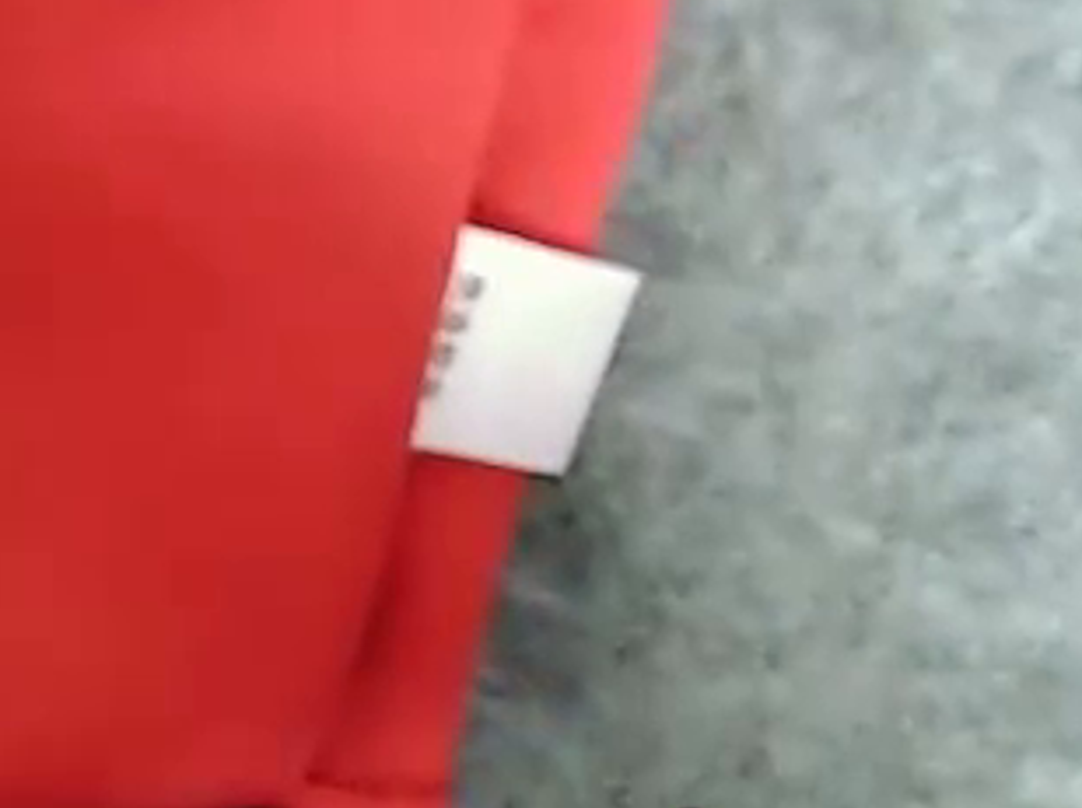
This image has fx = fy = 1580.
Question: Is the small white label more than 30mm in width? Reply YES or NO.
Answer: NO.

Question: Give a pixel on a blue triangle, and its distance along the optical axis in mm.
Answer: Blue triangle not found.

